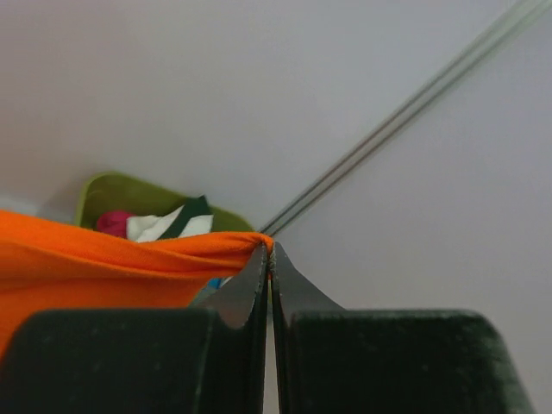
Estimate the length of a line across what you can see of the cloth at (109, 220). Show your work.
True size: about 5.6 cm
Edges: (99, 218), (126, 225)
Apparent size = sqrt((126 - 99)^2 + (225 - 218)^2) = 28 px
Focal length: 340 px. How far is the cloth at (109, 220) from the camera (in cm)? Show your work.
Distance = focal length * true size / apparent size = 340 * 5.6 / 28 = 68.0 cm
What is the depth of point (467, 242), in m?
0.490
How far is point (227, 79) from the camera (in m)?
0.520
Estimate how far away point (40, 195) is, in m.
0.611
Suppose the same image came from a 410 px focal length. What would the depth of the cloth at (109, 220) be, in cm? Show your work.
Distance = focal length * true size / apparent size = 410 * 5.6 / 28 = 82.0 cm
